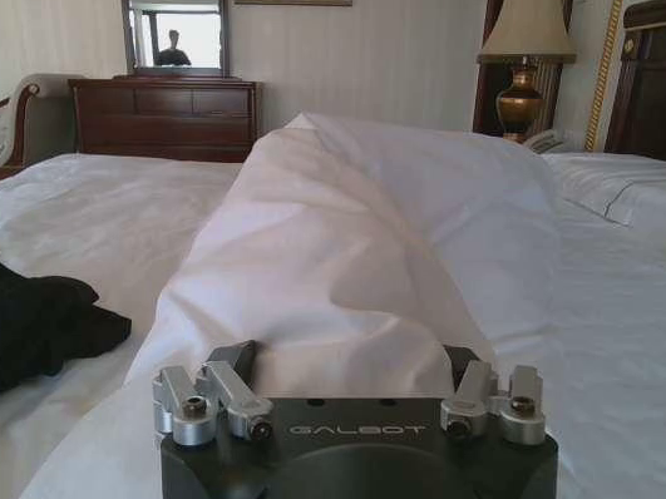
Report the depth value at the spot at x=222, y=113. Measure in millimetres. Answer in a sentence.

The camera sees the spot at x=222, y=113 at a depth of 3049 millimetres.

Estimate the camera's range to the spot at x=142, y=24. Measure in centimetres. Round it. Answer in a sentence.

The distance from the camera to the spot at x=142, y=24 is 324 centimetres.

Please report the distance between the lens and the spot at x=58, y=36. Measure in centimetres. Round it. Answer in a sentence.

Along the camera's viewing axis, the spot at x=58, y=36 is 328 centimetres out.

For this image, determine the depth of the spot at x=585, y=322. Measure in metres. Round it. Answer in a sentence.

In camera coordinates, the spot at x=585, y=322 has a depth of 0.74 metres.

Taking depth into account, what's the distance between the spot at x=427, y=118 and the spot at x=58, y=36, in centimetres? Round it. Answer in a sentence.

The spot at x=427, y=118 and the spot at x=58, y=36 are 264 centimetres apart.

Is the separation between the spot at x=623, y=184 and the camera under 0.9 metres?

nope

